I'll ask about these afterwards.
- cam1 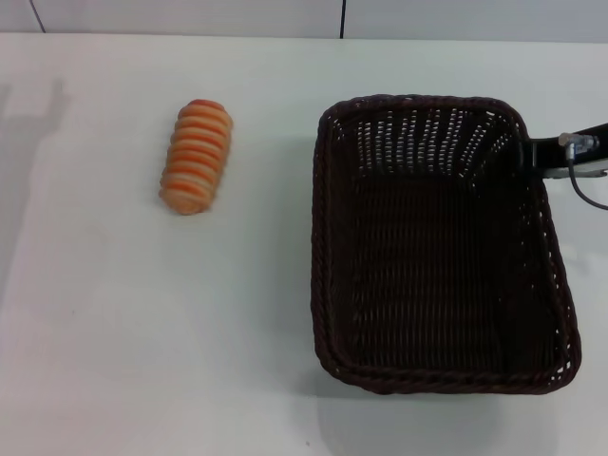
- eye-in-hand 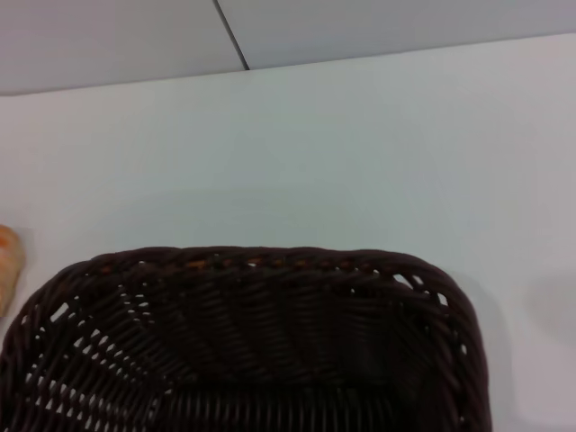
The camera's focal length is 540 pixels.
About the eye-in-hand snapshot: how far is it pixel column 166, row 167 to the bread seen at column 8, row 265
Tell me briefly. Approximately 12.6 centimetres.
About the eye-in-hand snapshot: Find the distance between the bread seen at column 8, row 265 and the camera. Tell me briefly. The camera is 37.9 centimetres from the bread seen at column 8, row 265.
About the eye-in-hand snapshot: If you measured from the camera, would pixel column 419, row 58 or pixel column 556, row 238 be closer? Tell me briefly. Pixel column 556, row 238 sits closer.
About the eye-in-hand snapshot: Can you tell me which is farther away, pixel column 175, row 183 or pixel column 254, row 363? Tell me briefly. I think pixel column 175, row 183.
